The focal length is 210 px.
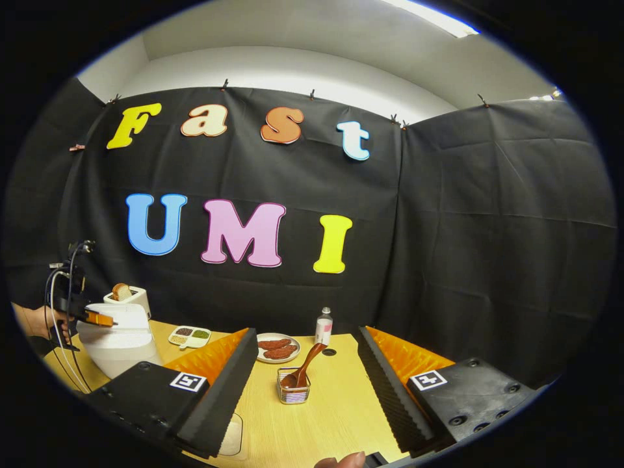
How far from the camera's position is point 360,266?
1.02 meters

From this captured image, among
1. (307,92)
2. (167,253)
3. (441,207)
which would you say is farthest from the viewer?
(307,92)

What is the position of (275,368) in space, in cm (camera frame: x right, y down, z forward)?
(-11.3, 48.9, 53.0)

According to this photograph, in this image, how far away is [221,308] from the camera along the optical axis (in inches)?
32.78

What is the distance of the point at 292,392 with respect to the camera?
0.35m

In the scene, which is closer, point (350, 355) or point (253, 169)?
point (350, 355)

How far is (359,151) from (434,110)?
115.3 cm

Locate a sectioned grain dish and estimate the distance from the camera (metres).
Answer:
(189, 335), 0.624 metres

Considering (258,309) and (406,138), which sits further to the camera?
(406,138)

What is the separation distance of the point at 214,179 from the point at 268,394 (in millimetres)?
941

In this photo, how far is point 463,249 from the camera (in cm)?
73.6

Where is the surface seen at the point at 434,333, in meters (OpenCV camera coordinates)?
(0.562, 0.509, 0.725)

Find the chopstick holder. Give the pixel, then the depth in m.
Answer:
[293, 393], 0.353 m

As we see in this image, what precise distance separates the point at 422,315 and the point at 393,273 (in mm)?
303

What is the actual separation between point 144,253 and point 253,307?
1.942 feet

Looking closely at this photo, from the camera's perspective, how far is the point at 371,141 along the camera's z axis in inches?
43.04

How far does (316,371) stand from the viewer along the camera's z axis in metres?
0.53

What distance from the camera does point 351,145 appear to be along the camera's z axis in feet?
3.44

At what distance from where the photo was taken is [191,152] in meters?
0.79

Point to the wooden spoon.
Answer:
(307, 366)
